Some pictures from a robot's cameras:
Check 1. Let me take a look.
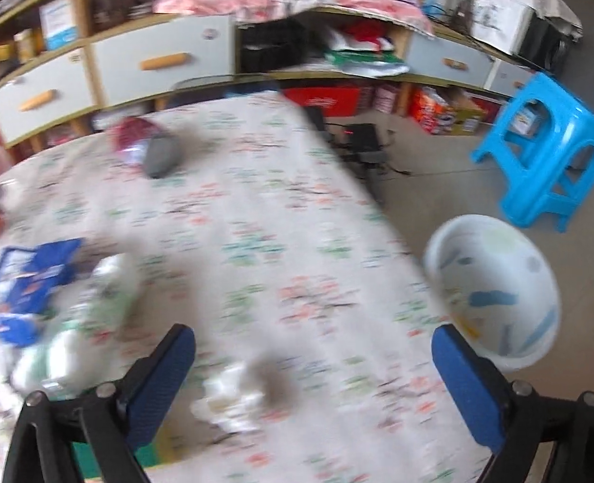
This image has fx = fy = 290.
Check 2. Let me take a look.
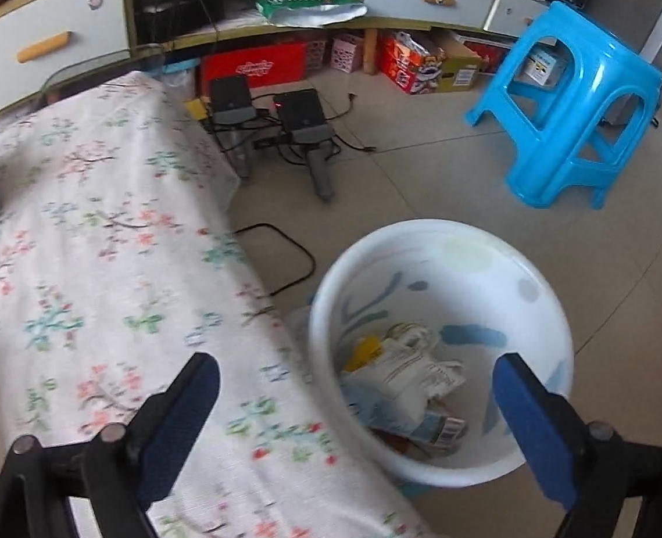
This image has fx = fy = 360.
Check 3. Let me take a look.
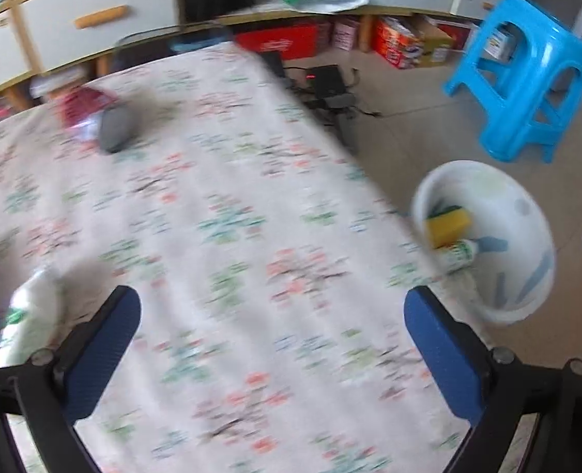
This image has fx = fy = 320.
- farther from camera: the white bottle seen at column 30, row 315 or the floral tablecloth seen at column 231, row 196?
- The floral tablecloth.
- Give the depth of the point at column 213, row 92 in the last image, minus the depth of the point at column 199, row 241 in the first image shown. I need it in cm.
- 7.4 cm.
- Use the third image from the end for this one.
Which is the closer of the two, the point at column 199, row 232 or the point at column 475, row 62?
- The point at column 199, row 232.
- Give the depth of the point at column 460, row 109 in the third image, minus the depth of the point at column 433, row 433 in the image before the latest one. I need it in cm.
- 61.4 cm.
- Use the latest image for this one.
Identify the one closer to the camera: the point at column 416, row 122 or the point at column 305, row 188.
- The point at column 305, row 188.
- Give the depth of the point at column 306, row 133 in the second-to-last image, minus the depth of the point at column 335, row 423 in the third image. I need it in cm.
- 43.3 cm.
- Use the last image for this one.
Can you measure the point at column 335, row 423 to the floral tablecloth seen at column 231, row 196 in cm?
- 18.6 cm.
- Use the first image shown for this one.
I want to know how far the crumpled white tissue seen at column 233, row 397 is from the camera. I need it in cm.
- 15.4 cm.
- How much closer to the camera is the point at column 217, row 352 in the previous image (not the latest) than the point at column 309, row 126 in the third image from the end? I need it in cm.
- 18.5 cm.
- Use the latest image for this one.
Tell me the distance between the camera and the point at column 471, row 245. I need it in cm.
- 38.5 cm.
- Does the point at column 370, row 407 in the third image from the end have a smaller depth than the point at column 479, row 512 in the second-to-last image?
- Yes.
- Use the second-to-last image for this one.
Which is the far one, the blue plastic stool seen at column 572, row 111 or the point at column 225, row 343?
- The blue plastic stool seen at column 572, row 111.
